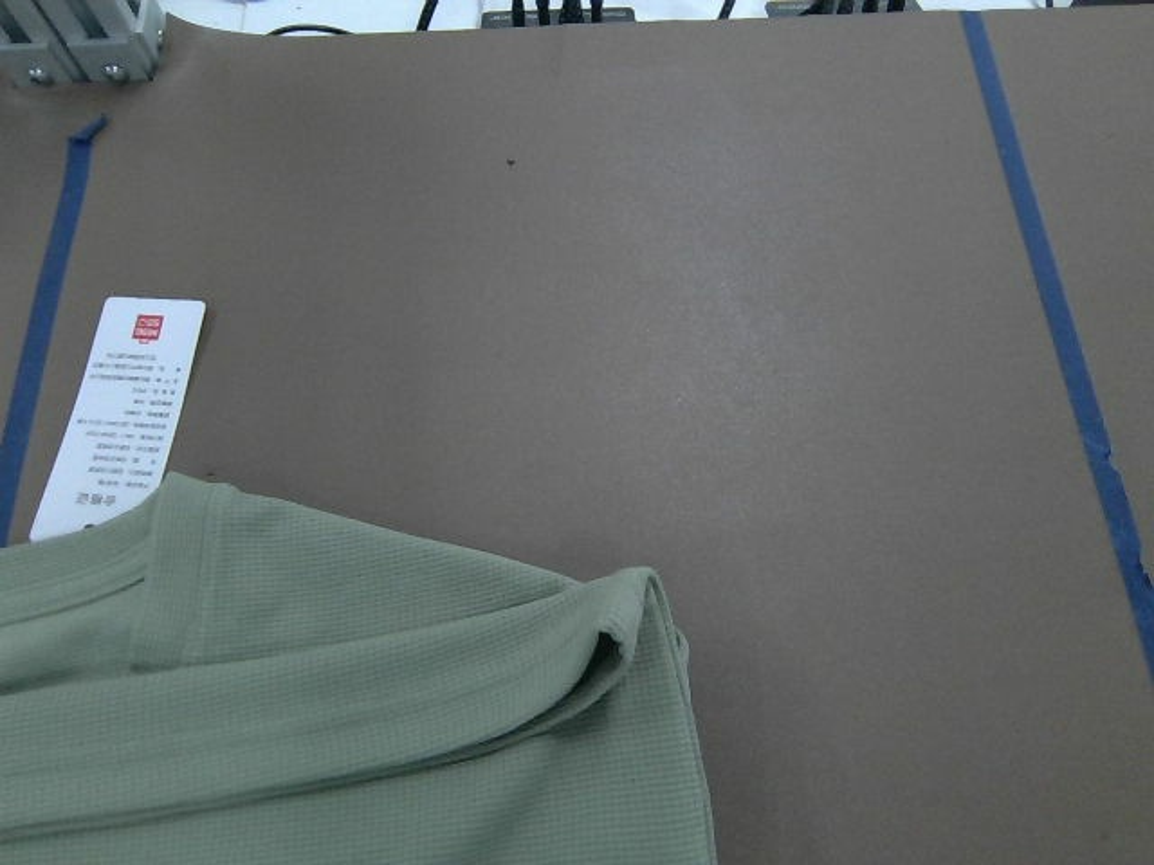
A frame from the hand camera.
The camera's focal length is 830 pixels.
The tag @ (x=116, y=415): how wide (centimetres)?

4 centimetres

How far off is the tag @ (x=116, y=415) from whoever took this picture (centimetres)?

31 centimetres

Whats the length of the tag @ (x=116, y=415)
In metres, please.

0.09 metres

